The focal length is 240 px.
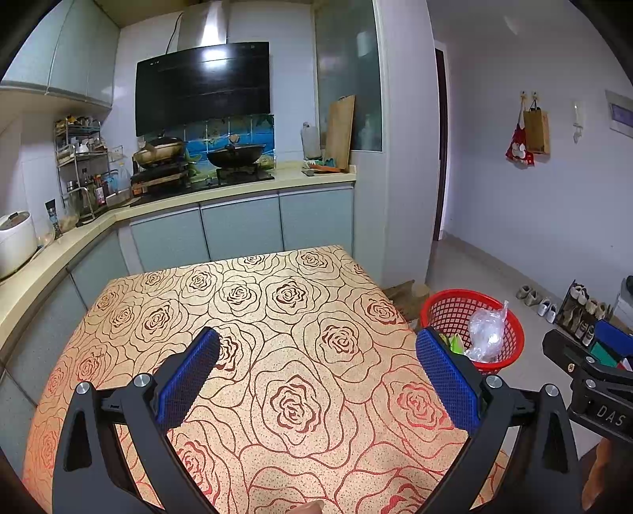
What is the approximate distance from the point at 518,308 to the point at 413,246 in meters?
1.048

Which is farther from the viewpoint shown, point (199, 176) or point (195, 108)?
point (199, 176)

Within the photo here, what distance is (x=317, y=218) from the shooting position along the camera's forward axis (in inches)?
46.49

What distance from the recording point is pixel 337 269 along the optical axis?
518mm

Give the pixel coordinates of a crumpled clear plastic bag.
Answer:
(487, 335)

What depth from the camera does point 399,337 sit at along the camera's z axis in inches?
13.03

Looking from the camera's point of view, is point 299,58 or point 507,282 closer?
point 299,58

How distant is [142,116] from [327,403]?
161.7 centimetres

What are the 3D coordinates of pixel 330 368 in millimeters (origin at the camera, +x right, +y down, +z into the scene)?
(18, 135, 290)

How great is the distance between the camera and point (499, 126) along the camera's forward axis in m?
1.332

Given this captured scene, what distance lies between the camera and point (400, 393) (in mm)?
247

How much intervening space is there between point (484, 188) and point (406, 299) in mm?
1450

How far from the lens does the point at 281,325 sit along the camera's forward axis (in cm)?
36.8

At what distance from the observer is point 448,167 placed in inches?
79.62

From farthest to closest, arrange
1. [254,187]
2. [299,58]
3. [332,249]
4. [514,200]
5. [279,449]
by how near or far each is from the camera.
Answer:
[514,200] > [299,58] > [254,187] > [332,249] > [279,449]

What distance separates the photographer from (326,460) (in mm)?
181

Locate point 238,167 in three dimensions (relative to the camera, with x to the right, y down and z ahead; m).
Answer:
(-0.411, -0.504, 1.176)

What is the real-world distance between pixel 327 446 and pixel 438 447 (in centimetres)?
11.8

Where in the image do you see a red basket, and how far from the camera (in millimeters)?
(510, 328), 336 millimeters

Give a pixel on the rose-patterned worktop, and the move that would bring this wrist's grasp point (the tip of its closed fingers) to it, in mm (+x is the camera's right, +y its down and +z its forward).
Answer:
(277, 316), offset (-63, 53, 256)
